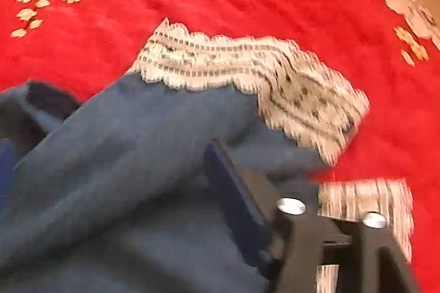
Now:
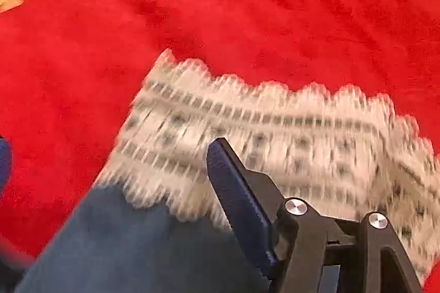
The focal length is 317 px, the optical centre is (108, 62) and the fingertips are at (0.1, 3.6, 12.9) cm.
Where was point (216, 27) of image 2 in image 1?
[197, 17]
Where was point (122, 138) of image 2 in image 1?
[140, 56]
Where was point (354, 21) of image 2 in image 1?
[290, 18]
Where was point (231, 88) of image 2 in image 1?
[200, 36]
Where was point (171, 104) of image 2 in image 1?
[166, 42]
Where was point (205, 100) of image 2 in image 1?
[185, 40]
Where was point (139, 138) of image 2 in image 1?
[149, 55]
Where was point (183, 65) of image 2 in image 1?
[173, 26]
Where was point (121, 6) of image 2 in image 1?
[143, 5]
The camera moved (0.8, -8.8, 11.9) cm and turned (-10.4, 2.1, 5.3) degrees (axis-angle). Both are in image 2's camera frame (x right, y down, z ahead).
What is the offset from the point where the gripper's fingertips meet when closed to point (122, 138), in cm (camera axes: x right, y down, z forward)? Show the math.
Same point in image 1: (140, 56)
Lens distortion: small
Without the rotation = (140, 56) rotated by (10.4, -2.1, -5.3) degrees = (125, -5)
Disparity in y = -5 − 138 = -143 px
Pixels from centre = -5 − 62 = -67 px
Depth = (focal length × move down − pixels from centre × move ahead) / disparity = (317 × (-8.8) − (-67) × 11.9) / (-143) = (-2789.6 − (-797.3)) / (-143) = -1992.3 / (-143) = 13.9 cm
Right of the camera = (x − centre x) × depth / focal length = (122 − 108) × 13.9 / 317 = 0.6 cm
Down from the camera = (y − centre y) × depth / focal length = (138 − 62) × 13.9 / 317 = 3.3 cm
Offset = (right, down, depth) − fingertips = (0.6, 3.3, 13.9) − (0.1, 3.6, 12.9) = (0.5, -0.3, 1.0) cm
Would closing now pinch that exact spot? maybe
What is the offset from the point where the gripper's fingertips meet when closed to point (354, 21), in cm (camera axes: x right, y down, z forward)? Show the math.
Same point in image 1: (290, 18)
Lens distortion: too large to triangulate
Estimated depth ≈ 15.6 cm
Right of the camera ≈ 15.7 cm
Down from the camera ≈ -2.6 cm
Offset = (right, down, depth) − fingertips = (15.7, -2.6, 15.6) − (0.1, 3.6, 12.9) = (15.6, -6.2, 2.7) cm
Would closing now pinch that exact spot? no
